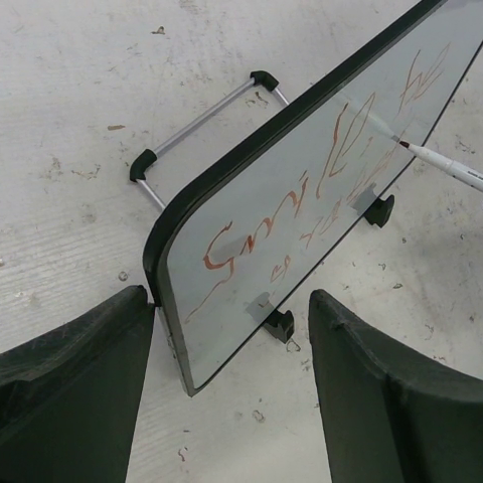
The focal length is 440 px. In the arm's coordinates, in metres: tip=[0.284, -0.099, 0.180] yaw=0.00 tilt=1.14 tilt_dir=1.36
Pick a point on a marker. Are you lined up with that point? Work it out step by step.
Marker: pixel (480, 181)
Going straight down, the gripper lands at: (207, 300)
Error right in the picture ≈ 0.189 m
Error up in the picture ≈ 0.084 m
Picture right, in the arm's axes = (cos(yaw), sin(yaw)) = (cos(0.00), sin(0.00)) = (1.000, 0.000)
Picture up, in the arm's axes = (-sin(yaw), cos(yaw)) = (0.000, 1.000)
Move = error right * picture right + error up * picture up = 0.189 * (1.000, 0.000) + 0.084 * (0.000, 1.000) = (0.189, 0.084) m
Target = tip + move = (0.284, -0.099) + (0.189, 0.084) = (0.473, -0.015) m
Length of the move = sqrt(0.189^2 + 0.084^2) = 0.207 m
Lined up (within 0.02 m)? 0.207 >= 0.02, so no
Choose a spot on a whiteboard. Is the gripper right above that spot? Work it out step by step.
Whiteboard: pixel (249, 228)
Going straight down, the gripper lands at: (207, 300)
Error right in the picture ≈ 0.009 m
Error up in the picture ≈ 0.025 m
Picture right, in the arm's axes = (cos(yaw), sin(yaw)) = (cos(0.00), sin(0.00)) = (1.000, 0.000)
Picture up, in the arm's axes = (-sin(yaw), cos(yaw)) = (0.000, 1.000)
Move = error right * picture right + error up * picture up = 0.009 * (1.000, 0.000) + 0.025 * (0.000, 1.000) = (0.009, 0.025) m
Target = tip + move = (0.284, -0.099) + (0.009, 0.025) = (0.293, -0.074) m
Length of the move = sqrt(0.009^2 + 0.025^2) = 0.027 m
Lined up (within 0.02 m)? 0.027 >= 0.02, so no
